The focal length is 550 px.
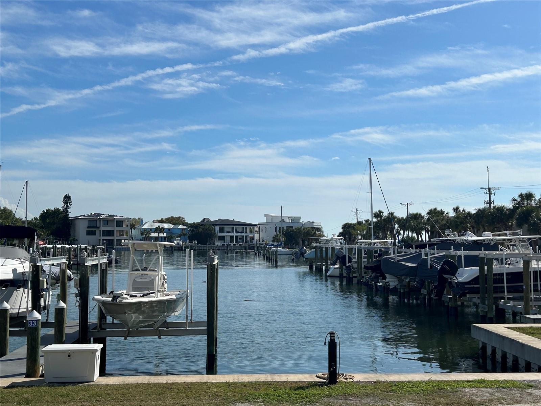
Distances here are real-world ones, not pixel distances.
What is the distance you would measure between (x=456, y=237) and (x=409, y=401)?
28395 mm

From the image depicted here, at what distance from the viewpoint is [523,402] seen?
1095 cm

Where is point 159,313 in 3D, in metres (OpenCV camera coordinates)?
(-3.90, 3.87, 19.39)

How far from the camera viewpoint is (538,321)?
70.1 ft

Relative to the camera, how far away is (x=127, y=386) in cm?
1243

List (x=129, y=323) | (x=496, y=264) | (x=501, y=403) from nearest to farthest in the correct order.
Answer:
(x=501, y=403)
(x=129, y=323)
(x=496, y=264)

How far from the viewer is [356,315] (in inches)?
1400

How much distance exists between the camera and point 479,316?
32.0 meters

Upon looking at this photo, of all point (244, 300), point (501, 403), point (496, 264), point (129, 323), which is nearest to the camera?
point (501, 403)

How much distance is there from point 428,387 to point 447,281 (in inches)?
905

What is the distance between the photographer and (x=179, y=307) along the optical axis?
21.3 m

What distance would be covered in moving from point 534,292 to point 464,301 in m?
5.05

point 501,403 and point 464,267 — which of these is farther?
point 464,267

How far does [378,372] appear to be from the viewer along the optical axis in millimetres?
19906

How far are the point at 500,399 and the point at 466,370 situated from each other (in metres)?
9.02

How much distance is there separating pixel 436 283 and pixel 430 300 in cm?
245

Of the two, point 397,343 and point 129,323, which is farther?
point 397,343

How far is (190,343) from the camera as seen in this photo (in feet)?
83.6

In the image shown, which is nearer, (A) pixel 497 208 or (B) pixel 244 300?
(B) pixel 244 300

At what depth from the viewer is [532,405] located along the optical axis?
1072 cm

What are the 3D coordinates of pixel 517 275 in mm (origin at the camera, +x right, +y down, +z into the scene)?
(13561, 4006, 30484)

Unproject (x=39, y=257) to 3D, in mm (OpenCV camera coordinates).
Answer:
(-9020, 2148, 21672)

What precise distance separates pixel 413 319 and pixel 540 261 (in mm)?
8555
